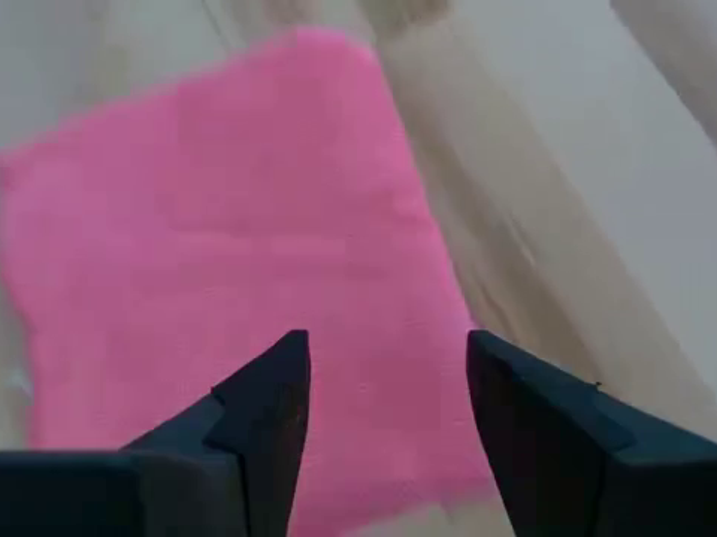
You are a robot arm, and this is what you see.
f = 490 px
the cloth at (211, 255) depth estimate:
15.4 cm
